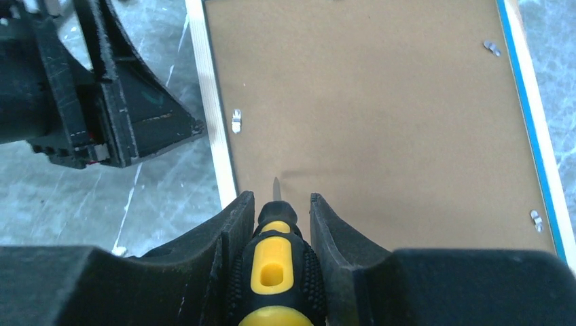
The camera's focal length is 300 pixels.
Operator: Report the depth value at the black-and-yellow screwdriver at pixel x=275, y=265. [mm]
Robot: 91 mm
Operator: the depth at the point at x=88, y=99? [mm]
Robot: 177 mm
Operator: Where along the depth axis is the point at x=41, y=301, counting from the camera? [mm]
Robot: 30 mm
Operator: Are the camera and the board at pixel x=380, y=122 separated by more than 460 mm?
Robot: No
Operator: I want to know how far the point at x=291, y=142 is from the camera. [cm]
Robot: 28.3 cm
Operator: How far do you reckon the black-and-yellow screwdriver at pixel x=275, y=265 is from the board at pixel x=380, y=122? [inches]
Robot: 9.2 in
